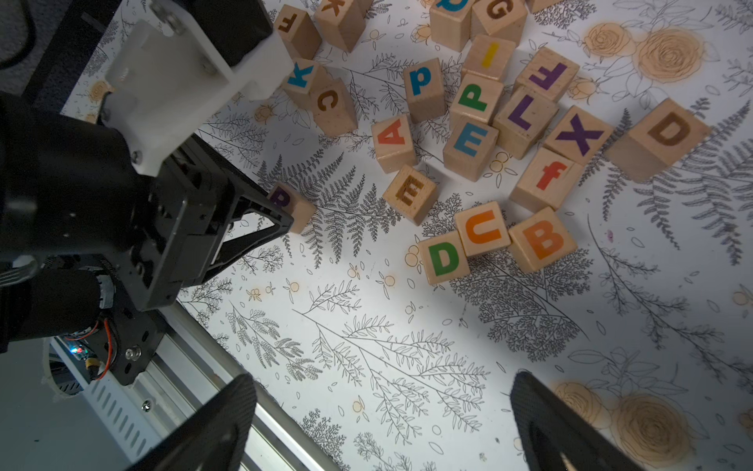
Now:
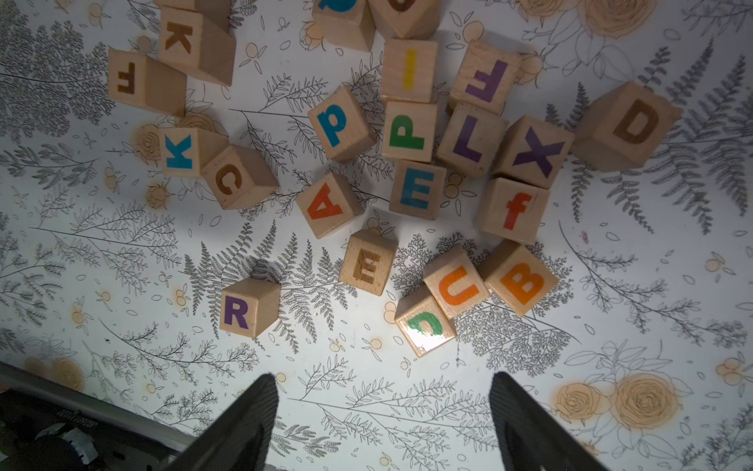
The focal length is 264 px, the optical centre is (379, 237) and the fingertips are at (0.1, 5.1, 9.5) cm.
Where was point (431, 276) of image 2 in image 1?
[462, 212]
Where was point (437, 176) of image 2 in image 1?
[490, 134]
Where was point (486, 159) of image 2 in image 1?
[534, 130]
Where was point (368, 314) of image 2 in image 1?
[392, 252]
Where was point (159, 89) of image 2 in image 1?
[303, 38]
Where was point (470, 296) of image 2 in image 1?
[492, 239]
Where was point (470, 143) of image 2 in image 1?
[523, 114]
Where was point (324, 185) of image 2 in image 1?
[397, 120]
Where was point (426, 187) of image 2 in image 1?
[478, 140]
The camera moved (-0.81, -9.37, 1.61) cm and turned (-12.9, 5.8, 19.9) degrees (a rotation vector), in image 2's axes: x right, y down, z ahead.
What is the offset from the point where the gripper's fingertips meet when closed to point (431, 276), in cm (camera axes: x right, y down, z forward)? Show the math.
Same point in image 1: (462, 212)
Lens distortion: small
With the camera's turn undone = (462, 212) rotated by (12.9, -5.8, -19.9) degrees = (414, 128)
Shift in y = 128 - 276 = -148 px
Pixels from centre = 128 - 237 = -109 px
Depth = (focal length * move down - pixels from centre * move ahead) / shift = (264 * (-9.37) - (-109) * 1.61) / (-148) = (-2473.68 - (-175.49)) / (-148) = -2298.19 / (-148) = 15.5 cm
Right of the camera = (x - centre x) * depth / focal length = (431 - 379) * 15.5 / 264 = 3.1 cm
Down from the camera = (y - centre y) * depth / focal length = (276 - 237) * 15.5 / 264 = 2.3 cm
From the fingertips = (right, down, depth) - fingertips = (3.1, 2.3, 15.5) - (0.1, 5.1, 9.5) = (3.0, -2.8, 6.0) cm
Between the fingers? no
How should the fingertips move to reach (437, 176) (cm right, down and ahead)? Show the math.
Same point in image 1: (490, 134)
Lens distortion: small
With the camera's turn undone = (490, 134) rotated by (12.9, -5.8, -19.9) degrees = (417, 31)
Shift in y = 31 - 176 = -145 px
Pixels from centre = 31 - 237 = -206 px
Depth = (focal length * move down - pixels from centre * move ahead) / shift = (264 * (-9.37) - (-206) * 1.61) / (-145) = (-2473.68 - (-331.66)) / (-145) = -2142.02 / (-145) = 14.8 cm
Right of the camera ≈ 3.3 cm
Down from the camera ≈ -3.2 cm
From the fingertips = (right, down, depth) - fingertips = (3.3, -3.2, 14.8) - (0.1, 5.1, 9.5) = (3.2, -8.3, 5.3) cm
Between the fingers? no
